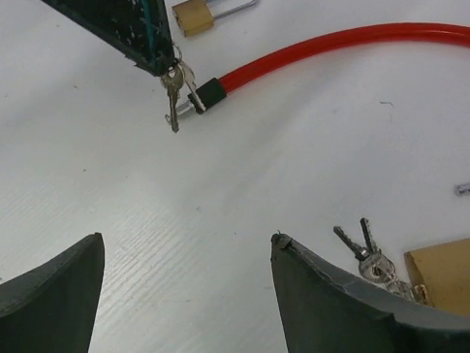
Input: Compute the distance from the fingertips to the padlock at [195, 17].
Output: 226 mm.
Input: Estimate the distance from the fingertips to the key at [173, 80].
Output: 78 mm.
